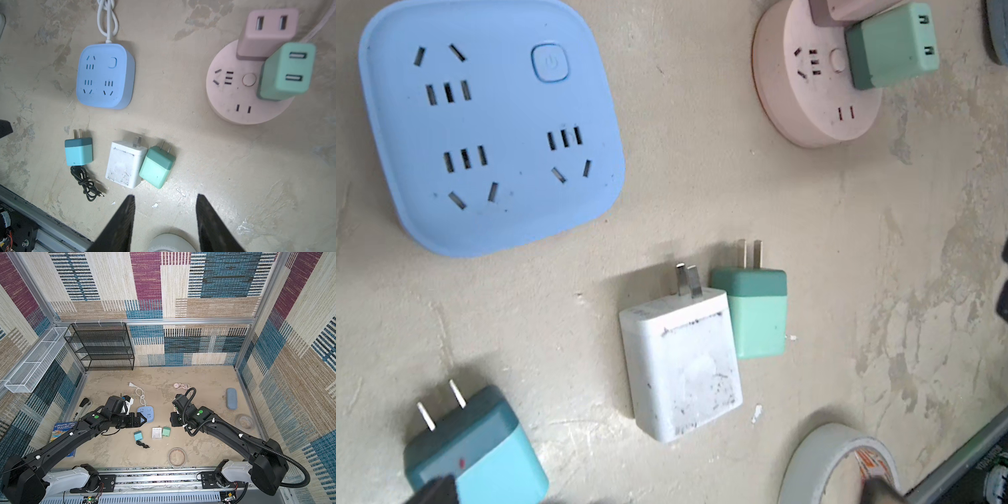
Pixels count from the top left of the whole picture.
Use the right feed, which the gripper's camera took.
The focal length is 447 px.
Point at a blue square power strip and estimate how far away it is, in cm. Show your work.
Location: (488, 121)
Edges: (376, 145), (608, 86)
Apparent size = sqrt((608 - 376)**2 + (145 - 86)**2) = 239 px
True size ~ 9.6 cm
Depth = focal length * true size / apparent size = 447 * 9.6 / 239 = 18.0 cm
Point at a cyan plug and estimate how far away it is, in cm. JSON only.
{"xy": [480, 466], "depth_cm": 17.3}
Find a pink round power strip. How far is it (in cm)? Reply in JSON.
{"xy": [806, 85], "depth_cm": 28.1}
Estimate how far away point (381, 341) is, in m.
0.183
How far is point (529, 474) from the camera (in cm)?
18.4
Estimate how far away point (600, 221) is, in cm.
23.6
